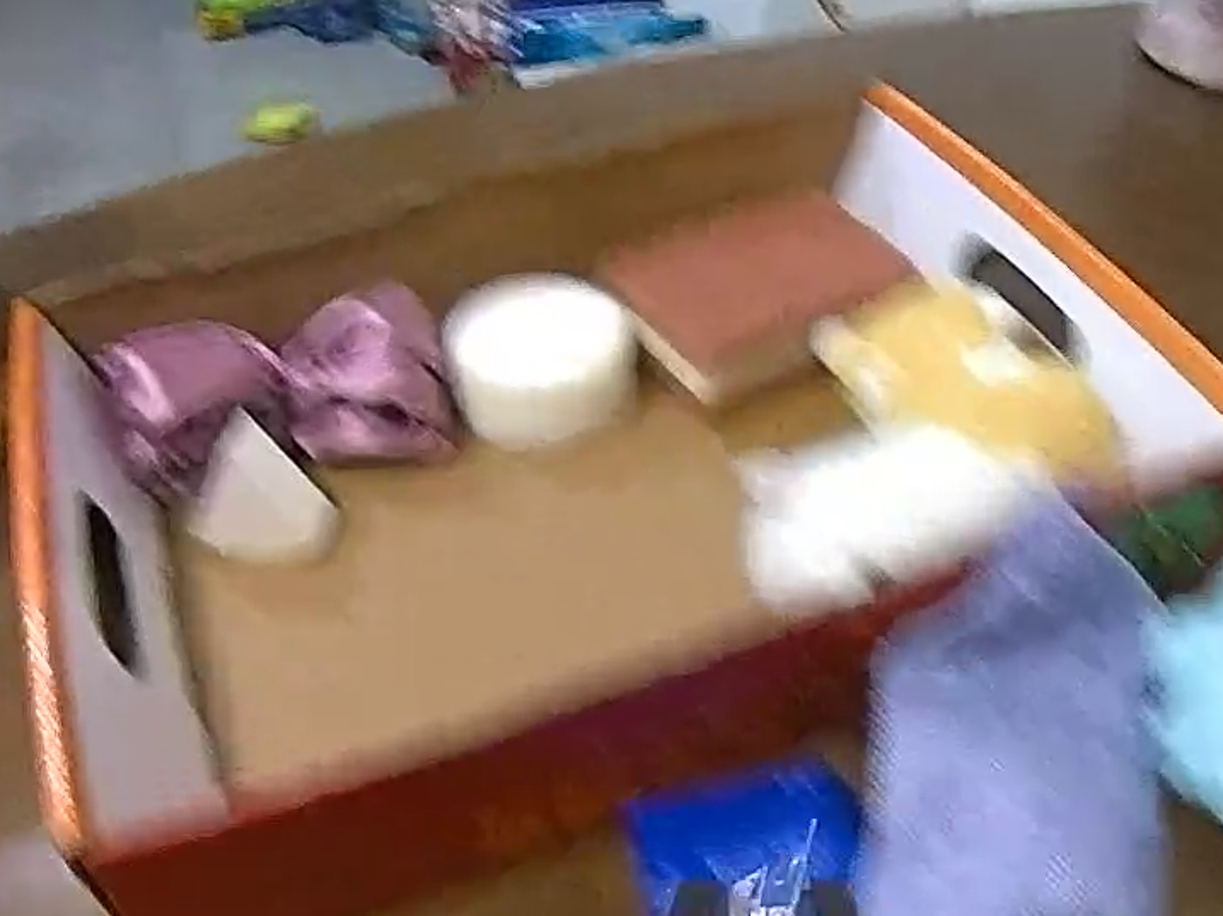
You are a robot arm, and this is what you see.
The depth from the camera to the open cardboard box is 337 mm.
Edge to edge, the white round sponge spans 61 mm.
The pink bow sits 384 mm from the camera.
